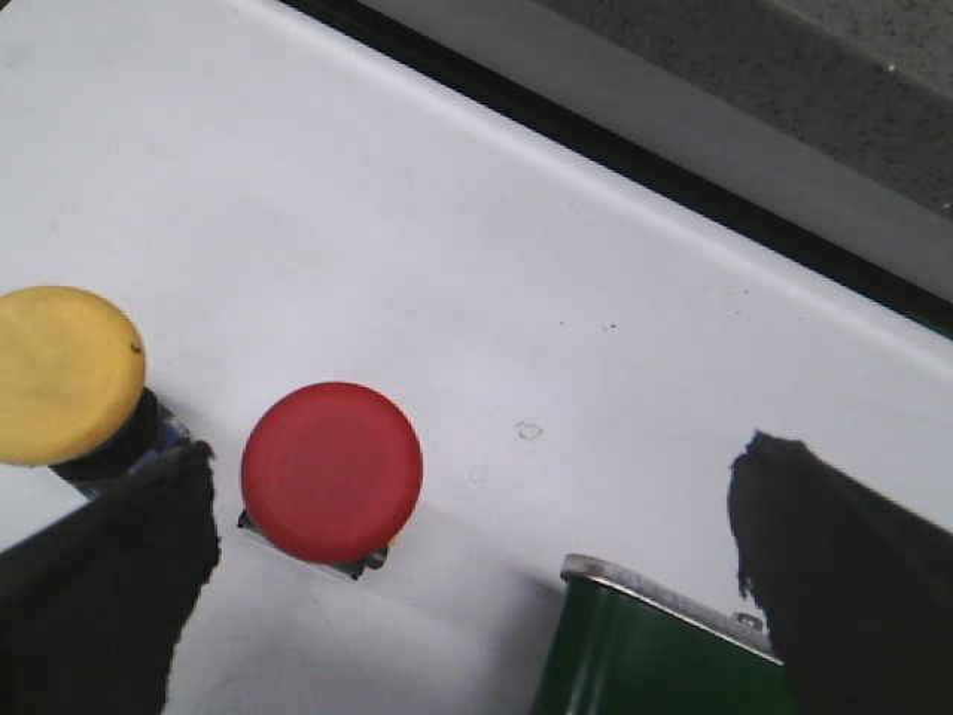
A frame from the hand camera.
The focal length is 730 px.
Would a person facing the camera see the red button at (332, 461) to the right of the yellow button at (70, 349)? no
If objects were handed over in order from the top of the image to the bottom, which of the red button at (332, 461) or the yellow button at (70, 349) would be handed over first? the yellow button
Were the yellow button at (70, 349) swapped with the red button at (332, 461), would the yellow button at (70, 349) move toward the left side of the frame? no
